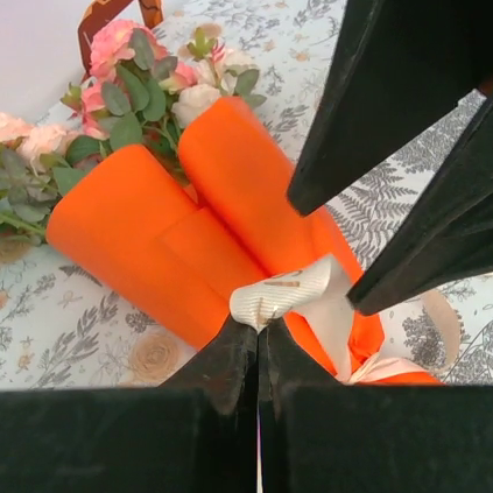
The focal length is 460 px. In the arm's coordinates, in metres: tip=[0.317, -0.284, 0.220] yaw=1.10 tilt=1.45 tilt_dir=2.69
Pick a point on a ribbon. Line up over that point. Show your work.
Ribbon: at (288, 297)
Going straight down, the gripper lands at: (297, 439)
Gap right in the image ≈ 0.011 m
Gap up in the image ≈ -0.009 m (as if seen from straight overhead; perspective puts the point's pixel above the landing spot)
Image right, in the arm's axes = (cos(yaw), sin(yaw)) = (cos(1.10), sin(1.10)) = (0.454, 0.891)
Image up, in the arm's axes = (-sin(yaw), cos(yaw)) = (-0.891, 0.454)
Move = gap right × image right + gap up × image up = 0.011 × (0.454, 0.891) + (-0.009) × (-0.891, 0.454) = (0.013, 0.006) m
New position = tip + move = (0.317, -0.284) + (0.013, 0.006) = (0.330, -0.278) m
Distance to move = √(0.013² + 0.006²) = 0.014 m
Lined up before the move (within 0.02 m)? 0.014 < 0.02, so yes
